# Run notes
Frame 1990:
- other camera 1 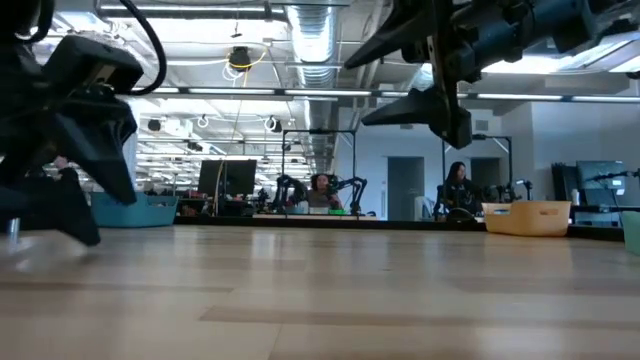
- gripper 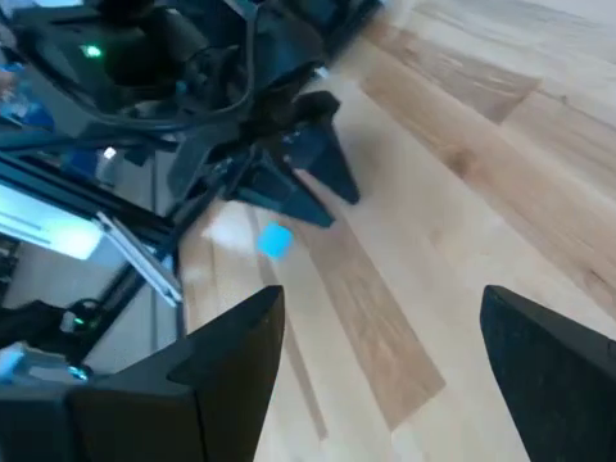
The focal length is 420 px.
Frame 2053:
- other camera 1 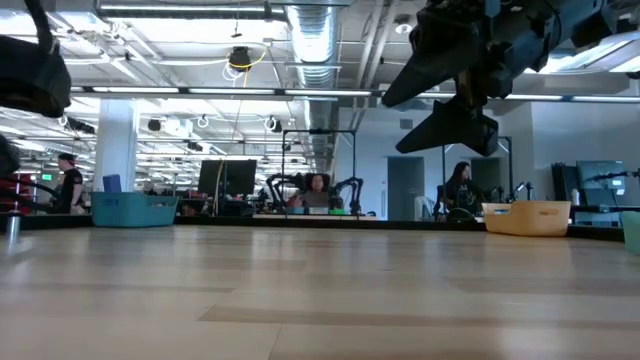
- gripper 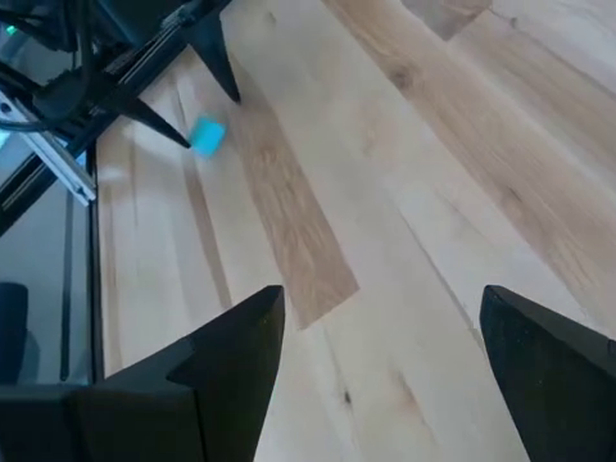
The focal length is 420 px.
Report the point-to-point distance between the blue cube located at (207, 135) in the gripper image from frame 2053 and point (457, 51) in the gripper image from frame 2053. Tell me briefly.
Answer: About 9.0 inches, straight-line.
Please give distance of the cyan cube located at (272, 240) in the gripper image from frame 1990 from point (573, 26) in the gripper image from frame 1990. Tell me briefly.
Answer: The distance is about 11.8 inches.
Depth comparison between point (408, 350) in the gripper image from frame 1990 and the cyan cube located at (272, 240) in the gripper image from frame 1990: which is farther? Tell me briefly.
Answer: I think the cyan cube located at (272, 240) in the gripper image from frame 1990.
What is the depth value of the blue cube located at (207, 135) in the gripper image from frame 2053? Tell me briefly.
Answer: Somewhere near 15.5 inches.
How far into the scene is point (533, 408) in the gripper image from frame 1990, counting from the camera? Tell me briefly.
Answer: Maybe 3.1 inches.
